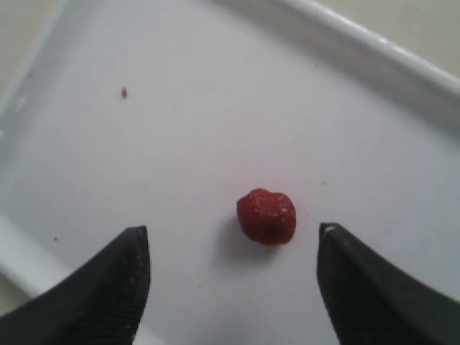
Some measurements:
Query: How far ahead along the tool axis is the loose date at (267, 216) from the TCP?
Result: Roughly 26 mm.
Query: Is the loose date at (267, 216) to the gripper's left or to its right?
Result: Right, that's it.
